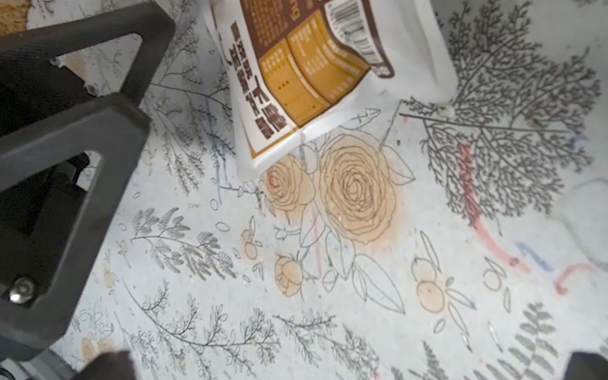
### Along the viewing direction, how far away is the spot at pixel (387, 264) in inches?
approx. 6.9 inches

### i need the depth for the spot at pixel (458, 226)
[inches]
approx. 5.9 inches

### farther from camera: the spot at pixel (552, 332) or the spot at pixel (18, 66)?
the spot at pixel (18, 66)

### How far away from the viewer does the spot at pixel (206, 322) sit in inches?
approx. 10.9 inches

